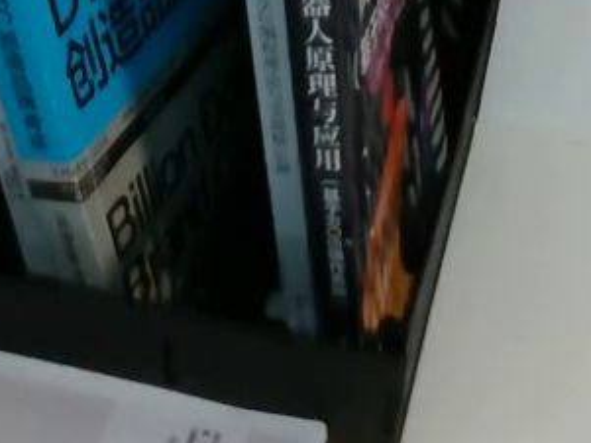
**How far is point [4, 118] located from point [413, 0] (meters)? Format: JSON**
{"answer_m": 0.172}

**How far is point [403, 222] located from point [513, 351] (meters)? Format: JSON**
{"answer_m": 0.092}

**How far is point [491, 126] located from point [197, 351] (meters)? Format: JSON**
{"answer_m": 0.290}

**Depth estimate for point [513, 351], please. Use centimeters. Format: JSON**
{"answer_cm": 52.9}

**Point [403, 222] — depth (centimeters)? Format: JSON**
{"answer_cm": 48.1}

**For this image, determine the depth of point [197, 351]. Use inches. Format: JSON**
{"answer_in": 16.5}

